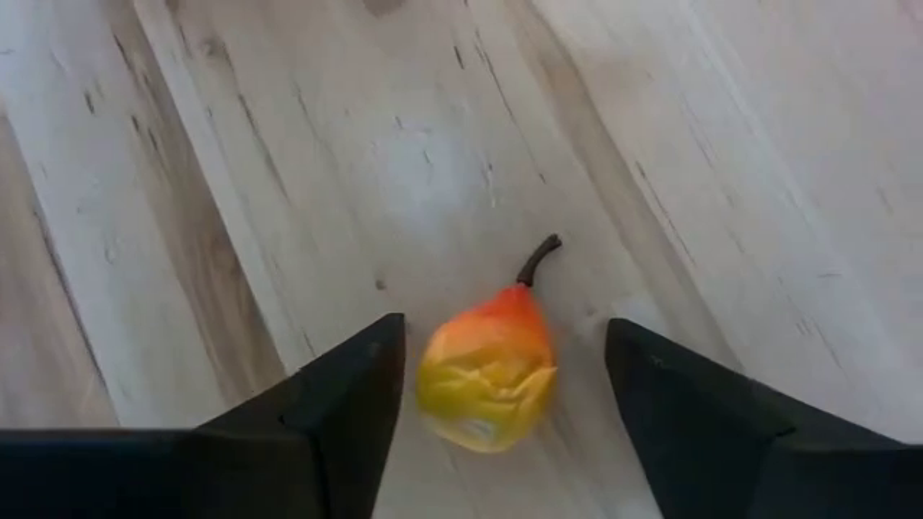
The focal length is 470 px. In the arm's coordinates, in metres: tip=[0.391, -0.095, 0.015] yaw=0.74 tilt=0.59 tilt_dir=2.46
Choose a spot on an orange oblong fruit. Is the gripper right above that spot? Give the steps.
Orange oblong fruit: pixel (485, 375)
Where the gripper would land: (507, 345)
Error right in the picture ≈ -0.005 m
Error up in the picture ≈ -0.007 m
Picture right, in the arm's axes = (cos(yaw), sin(yaw)) = (cos(0.74), sin(0.74)) = (0.738, 0.674)
Picture up, in the arm's axes = (-sin(yaw), cos(yaw)) = (-0.674, 0.738)
Move = error right × picture right + error up × picture up = -0.005 × (0.738, 0.674) + (-0.007) × (-0.674, 0.738) = (0.001, -0.009) m
Goal = tip + move = (0.391, -0.095) + (0.001, -0.009) = (0.392, -0.104) m
Length of the move = √(0.001² + (-0.009)²) = 0.009 m
Lined up (within 0.02 m)? 0.009 < 0.02, so yes
